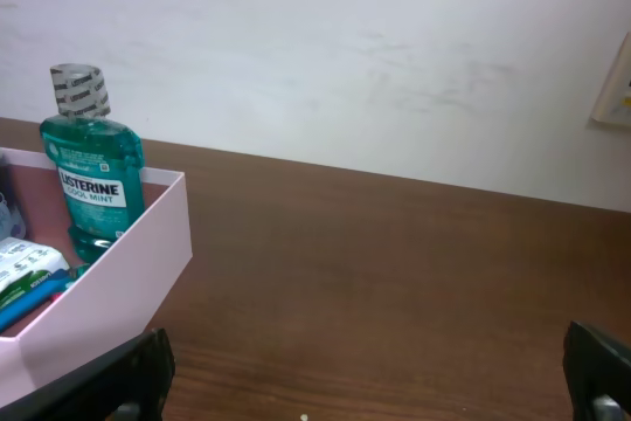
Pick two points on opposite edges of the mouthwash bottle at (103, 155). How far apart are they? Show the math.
Actual span ≈ 6.6 cm
Endpoints: (57, 168), (140, 145)
Span in pixels = sqrt((140 - 57)^2 + (168 - 145)^2) = 86 px
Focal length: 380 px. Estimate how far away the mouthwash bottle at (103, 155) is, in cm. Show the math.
Distance = focal length * actual span / span in pixels = 380 * 6.6 / 86 = 29.2 cm
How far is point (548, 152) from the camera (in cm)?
59.3
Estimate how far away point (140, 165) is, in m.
0.313
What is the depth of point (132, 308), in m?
0.271
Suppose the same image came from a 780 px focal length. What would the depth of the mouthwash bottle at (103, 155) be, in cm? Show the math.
Distance = focal length * actual span / span in pixels = 780 * 6.6 / 86 = 59.9 cm
